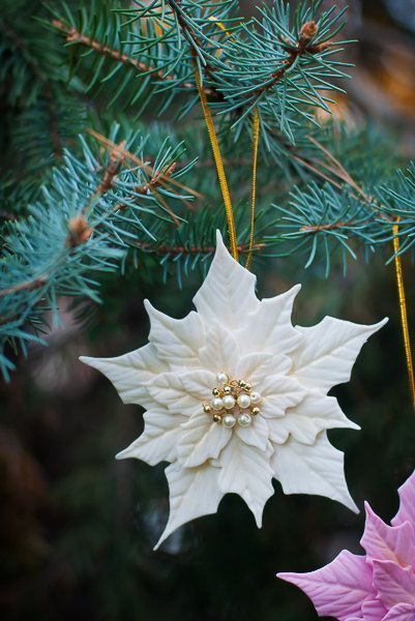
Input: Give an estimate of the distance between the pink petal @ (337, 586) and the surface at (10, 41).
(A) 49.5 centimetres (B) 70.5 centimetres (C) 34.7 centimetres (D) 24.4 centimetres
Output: D
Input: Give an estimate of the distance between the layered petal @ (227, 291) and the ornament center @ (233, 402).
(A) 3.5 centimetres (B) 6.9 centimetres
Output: A
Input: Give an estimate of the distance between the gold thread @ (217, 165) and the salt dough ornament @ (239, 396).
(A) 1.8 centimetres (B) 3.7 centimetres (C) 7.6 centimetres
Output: C
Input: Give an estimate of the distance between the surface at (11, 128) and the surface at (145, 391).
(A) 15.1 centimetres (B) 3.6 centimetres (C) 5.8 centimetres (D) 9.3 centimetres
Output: A
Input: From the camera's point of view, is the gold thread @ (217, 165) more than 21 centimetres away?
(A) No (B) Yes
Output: B
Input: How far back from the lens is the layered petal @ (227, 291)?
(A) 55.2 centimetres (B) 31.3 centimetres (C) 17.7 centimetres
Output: B
